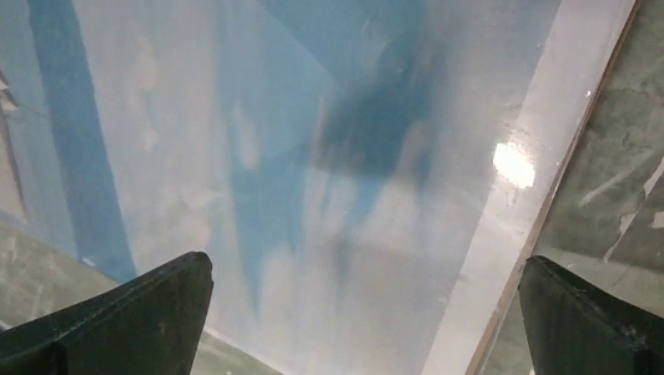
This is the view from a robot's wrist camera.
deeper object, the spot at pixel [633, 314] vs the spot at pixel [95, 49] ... the spot at pixel [95, 49]
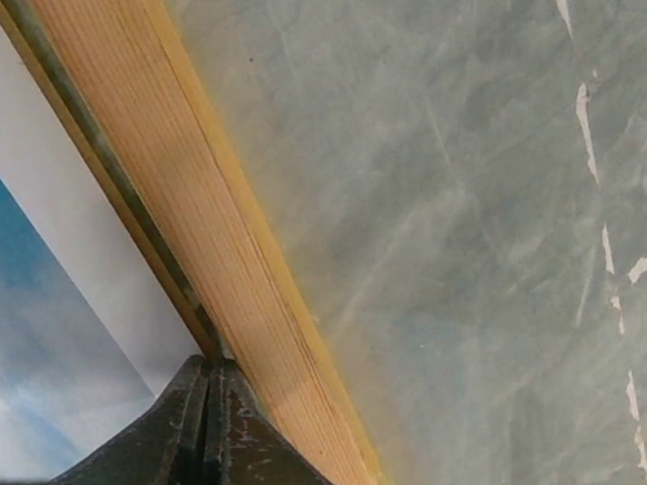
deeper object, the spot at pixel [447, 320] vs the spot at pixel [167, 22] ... the spot at pixel [447, 320]
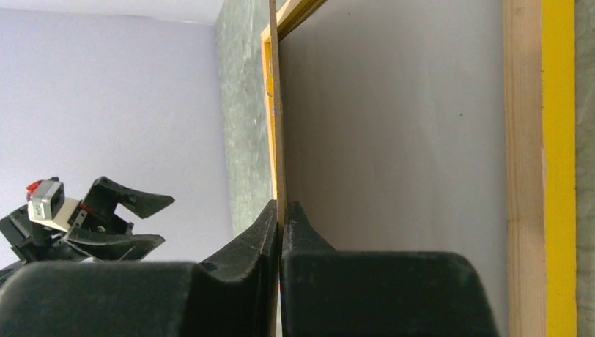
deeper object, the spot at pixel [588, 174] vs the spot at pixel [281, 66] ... the spot at pixel [281, 66]
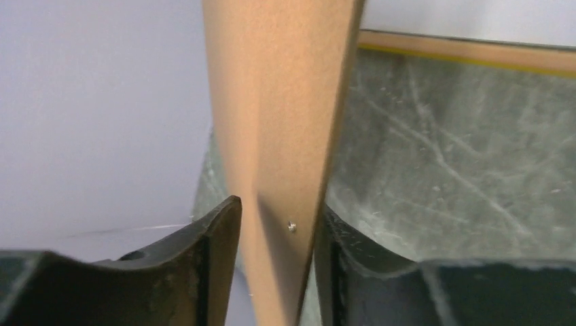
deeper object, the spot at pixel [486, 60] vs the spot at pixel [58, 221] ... the spot at pixel [58, 221]
